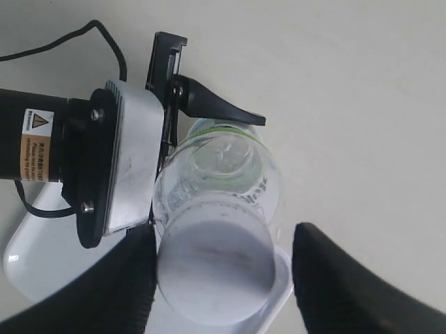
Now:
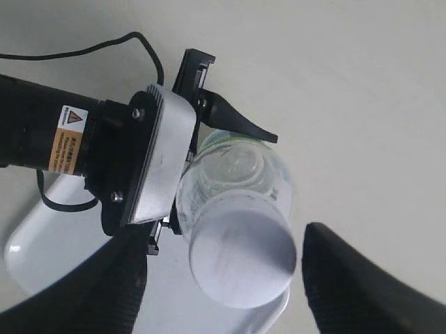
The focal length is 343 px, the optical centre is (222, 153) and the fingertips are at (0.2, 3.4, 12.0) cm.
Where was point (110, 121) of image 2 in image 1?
[74, 123]
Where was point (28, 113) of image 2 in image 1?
out of view
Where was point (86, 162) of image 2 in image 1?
[61, 167]
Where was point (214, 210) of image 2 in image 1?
[182, 222]
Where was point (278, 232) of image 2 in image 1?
[255, 246]
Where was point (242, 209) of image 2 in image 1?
[214, 220]
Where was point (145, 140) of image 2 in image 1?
[110, 143]
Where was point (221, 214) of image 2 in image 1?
[188, 226]
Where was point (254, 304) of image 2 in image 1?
[233, 321]
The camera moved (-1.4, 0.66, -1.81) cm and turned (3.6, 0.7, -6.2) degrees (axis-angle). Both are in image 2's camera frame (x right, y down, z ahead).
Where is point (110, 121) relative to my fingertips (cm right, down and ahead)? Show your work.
In image 1: (74, 123)
Lens distortion: small
Corrected for the turn = (74, 123) rotated by (-3.6, -0.7, 6.2) degrees = (73, 128)
Parallax in x = 73 - 110 = -37 px
Pixels from centre = 73 - 222 = -149 px
Depth = (focal length · move right - pixels from centre · move ahead) / parallax = (343 · (-1.4) - (-149) · (-1.81)) / (-37) = (-480.2 - 269.69) / (-37) = -749.89 / (-37) = 20.3 cm
Right of the camera = (x - centre x) · depth / focal length = (110 - 222) · 20.3 / 343 = -6.6 cm
Down from the camera = (y - centre y) · depth / focal length = (121 - 153) · 20.3 / 343 = -1.9 cm
From the fingertips = (right, down, depth) - fingertips = (-6.6, -1.9, 20.3) - (0.2, 3.4, 12.0) = (-6.8, -5.3, 8.3) cm
Would the fingertips close on that exact spot? no
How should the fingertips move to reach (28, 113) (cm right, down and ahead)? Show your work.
In image 1: out of view, so can't triangulate
Depth ≈ 20.6 cm
Right of the camera ≈ -11.5 cm
Down from the camera ≈ -2.4 cm
From the fingertips = (right, down, depth) - fingertips = (-11.5, -2.4, 20.6) - (0.2, 3.4, 12.0) = (-11.7, -5.8, 8.6) cm
Would the fingertips close on that exact spot? no
